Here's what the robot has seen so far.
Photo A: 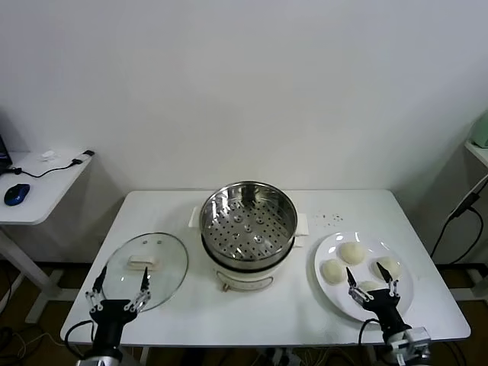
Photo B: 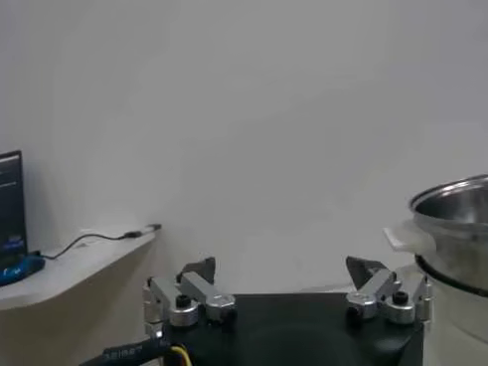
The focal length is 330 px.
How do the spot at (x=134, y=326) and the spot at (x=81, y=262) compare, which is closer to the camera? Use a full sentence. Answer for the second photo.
Looking at the spot at (x=134, y=326) and the spot at (x=81, y=262), what sits nearer the lens is the spot at (x=81, y=262).
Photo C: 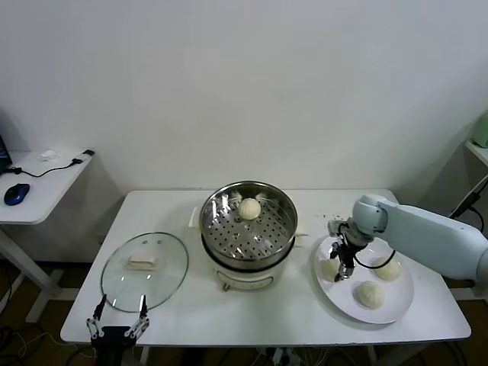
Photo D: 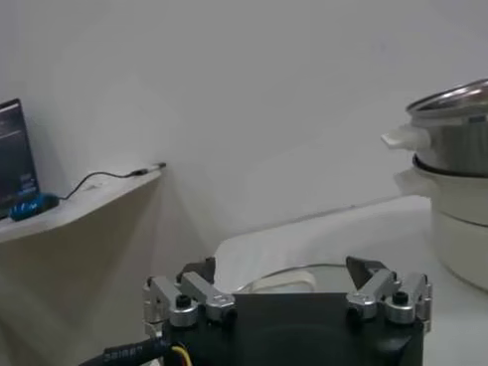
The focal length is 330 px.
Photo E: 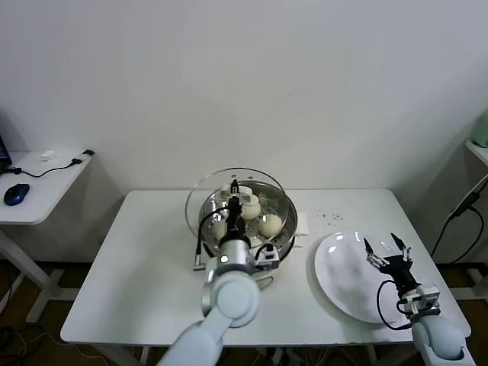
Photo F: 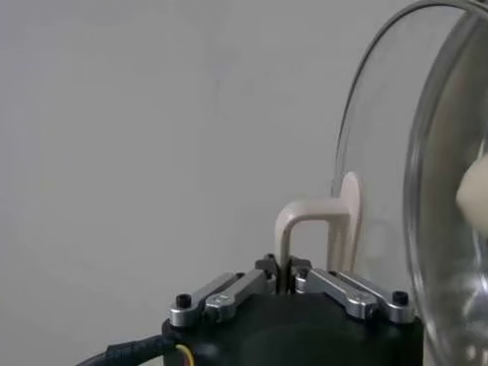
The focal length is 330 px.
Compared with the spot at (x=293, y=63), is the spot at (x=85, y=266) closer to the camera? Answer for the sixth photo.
No
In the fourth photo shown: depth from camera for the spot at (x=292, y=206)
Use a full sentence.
The range from the camera to the spot at (x=292, y=206) is 77.5 cm.
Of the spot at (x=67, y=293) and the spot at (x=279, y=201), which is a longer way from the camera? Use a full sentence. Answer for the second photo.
Checking the spot at (x=67, y=293) against the spot at (x=279, y=201), the farther from the camera turns out to be the spot at (x=67, y=293).
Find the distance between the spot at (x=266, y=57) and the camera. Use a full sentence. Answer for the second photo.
The scene depth at the spot at (x=266, y=57) is 70.3 cm.
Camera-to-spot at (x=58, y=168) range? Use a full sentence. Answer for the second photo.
The distance between the lens and the spot at (x=58, y=168) is 83.2 cm.
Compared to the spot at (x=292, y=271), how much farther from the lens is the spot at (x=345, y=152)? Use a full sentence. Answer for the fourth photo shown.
Subtracting the depth of the spot at (x=292, y=271) from that of the spot at (x=345, y=152) gives 17.0 cm.
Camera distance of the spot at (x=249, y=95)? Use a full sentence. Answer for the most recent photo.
From the lens, the spot at (x=249, y=95) is about 52.0 cm away.
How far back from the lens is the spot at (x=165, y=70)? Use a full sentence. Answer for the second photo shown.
The range from the camera to the spot at (x=165, y=70) is 75.1 cm.
